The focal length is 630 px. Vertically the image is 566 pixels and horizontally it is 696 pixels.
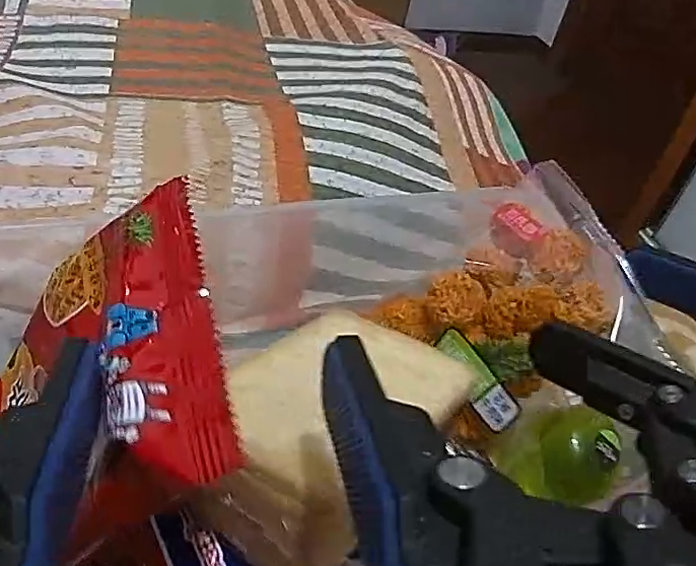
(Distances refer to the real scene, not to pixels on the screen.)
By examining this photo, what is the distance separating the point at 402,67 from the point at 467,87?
0.088 m

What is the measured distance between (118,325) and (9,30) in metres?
0.387

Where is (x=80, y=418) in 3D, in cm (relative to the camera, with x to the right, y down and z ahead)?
(-4.3, 2.3, 9.4)

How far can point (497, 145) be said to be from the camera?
523mm

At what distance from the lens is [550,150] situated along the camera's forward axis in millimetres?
1925

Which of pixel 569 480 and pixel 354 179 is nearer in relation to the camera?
pixel 569 480

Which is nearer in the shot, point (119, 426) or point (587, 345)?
point (119, 426)

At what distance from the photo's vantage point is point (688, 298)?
0.204 m

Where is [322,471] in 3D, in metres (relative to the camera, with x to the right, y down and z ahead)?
(-0.005, 0.044, 0.141)

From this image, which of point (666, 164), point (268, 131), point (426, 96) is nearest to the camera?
point (268, 131)

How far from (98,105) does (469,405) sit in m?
0.286

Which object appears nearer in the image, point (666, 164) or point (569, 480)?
point (569, 480)

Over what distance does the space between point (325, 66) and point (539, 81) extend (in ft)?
6.498

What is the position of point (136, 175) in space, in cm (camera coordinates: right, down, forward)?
(-10.4, -5.3, 29.3)

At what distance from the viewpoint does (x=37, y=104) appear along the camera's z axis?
31.6 centimetres

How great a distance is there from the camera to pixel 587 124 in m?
2.041

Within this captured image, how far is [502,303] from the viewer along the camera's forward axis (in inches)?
8.28

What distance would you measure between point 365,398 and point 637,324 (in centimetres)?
15.7

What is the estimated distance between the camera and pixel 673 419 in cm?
13.7

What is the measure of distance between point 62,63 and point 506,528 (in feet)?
1.341

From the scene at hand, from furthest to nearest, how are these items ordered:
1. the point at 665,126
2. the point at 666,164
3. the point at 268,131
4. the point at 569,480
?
the point at 665,126
the point at 666,164
the point at 268,131
the point at 569,480

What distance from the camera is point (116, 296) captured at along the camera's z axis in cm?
12.7

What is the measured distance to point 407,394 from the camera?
169 millimetres
